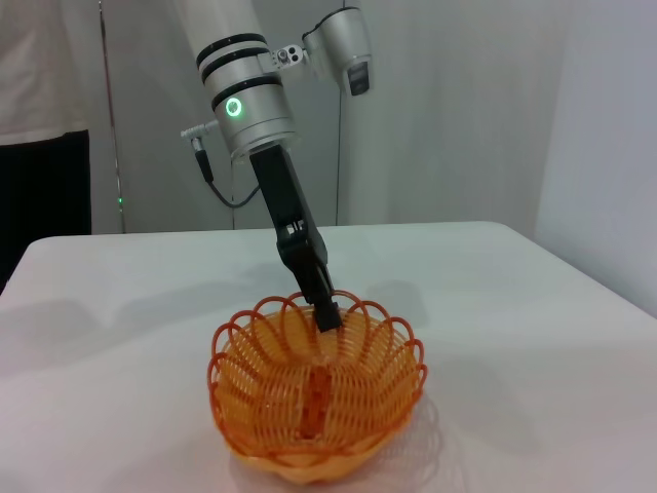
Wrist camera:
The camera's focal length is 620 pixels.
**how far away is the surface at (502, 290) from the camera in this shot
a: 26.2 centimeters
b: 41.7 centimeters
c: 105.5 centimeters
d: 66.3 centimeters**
d

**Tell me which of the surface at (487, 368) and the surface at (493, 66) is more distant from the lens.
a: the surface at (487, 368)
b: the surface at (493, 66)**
b

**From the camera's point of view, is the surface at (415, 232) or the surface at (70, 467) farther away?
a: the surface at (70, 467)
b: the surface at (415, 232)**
b

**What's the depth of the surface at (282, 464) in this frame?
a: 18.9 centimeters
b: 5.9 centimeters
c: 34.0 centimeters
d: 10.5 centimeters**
c

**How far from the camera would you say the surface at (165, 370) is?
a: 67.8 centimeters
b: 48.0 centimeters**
b

